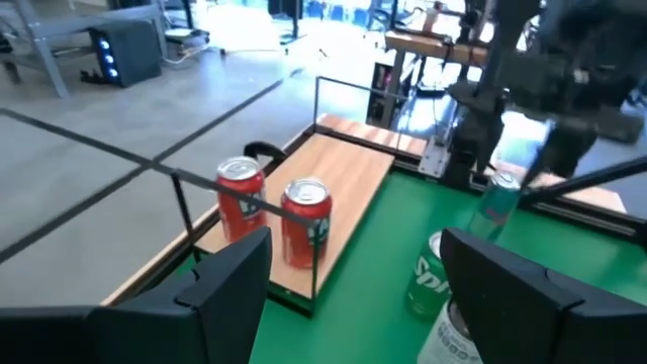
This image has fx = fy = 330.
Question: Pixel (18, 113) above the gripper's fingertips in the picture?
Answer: yes

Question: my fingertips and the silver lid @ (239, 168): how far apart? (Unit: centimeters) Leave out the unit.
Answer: 35.7

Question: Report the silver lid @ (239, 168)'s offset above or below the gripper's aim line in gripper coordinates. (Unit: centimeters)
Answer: 7.4 down

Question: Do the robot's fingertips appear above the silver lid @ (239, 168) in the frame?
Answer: no

